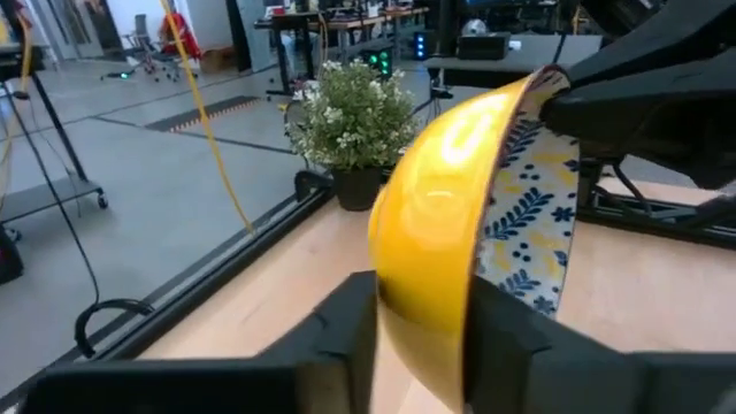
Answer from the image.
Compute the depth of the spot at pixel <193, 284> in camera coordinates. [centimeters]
That's 42.5 centimeters.
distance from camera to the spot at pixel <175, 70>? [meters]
Looks like 5.541 meters.
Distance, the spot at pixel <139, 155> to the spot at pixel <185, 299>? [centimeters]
It comes to 335.9 centimeters.
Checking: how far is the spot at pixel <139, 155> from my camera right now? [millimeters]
That's 3190 millimeters.
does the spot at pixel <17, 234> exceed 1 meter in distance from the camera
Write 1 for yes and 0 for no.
1
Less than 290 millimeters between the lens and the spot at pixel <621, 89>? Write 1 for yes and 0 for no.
1
